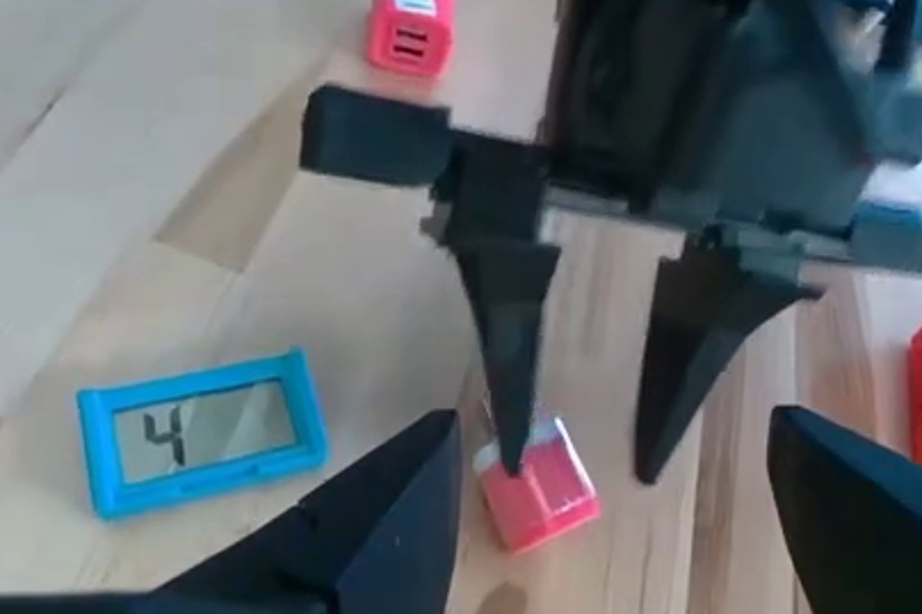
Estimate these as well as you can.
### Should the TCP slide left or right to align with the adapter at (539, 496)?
left

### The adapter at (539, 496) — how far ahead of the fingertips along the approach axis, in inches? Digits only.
3.8

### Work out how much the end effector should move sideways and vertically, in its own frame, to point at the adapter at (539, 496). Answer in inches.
0.7 left / 3.1 down

